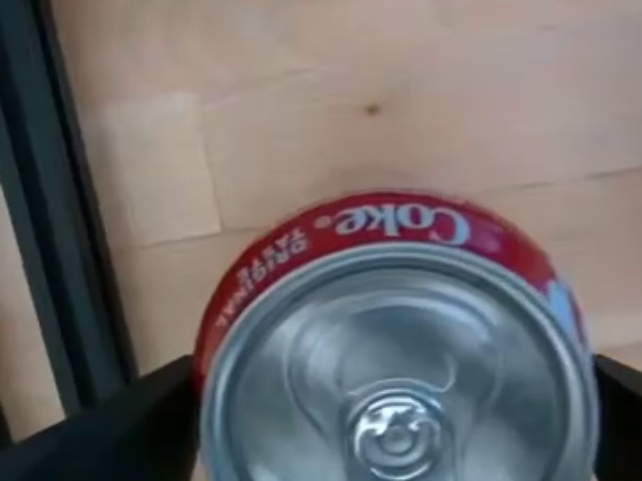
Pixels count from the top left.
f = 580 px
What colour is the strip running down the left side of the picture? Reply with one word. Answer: Black
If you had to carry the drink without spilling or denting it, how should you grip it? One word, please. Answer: Gently
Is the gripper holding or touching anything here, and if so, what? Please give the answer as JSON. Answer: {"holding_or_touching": "drink can"}
Tell me: the spot at pixel x=151, y=294 or the red Coke can at x=392, y=405, which is nearer the camera? Answer: red Coke can at x=392, y=405
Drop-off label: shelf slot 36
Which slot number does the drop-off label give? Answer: Shelf slot 36
